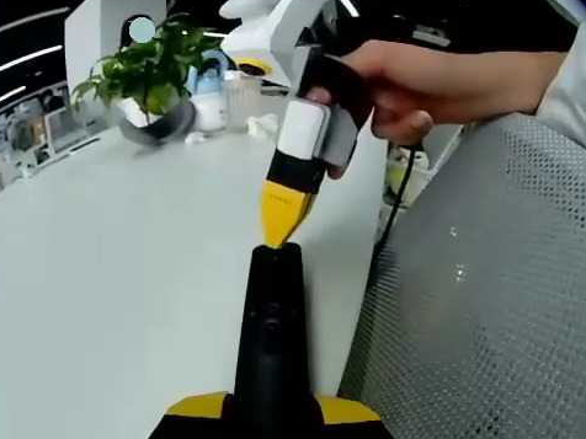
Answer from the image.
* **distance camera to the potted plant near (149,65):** 433 mm
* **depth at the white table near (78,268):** 182 mm
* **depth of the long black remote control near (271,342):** 113 mm
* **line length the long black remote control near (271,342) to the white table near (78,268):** 207 mm
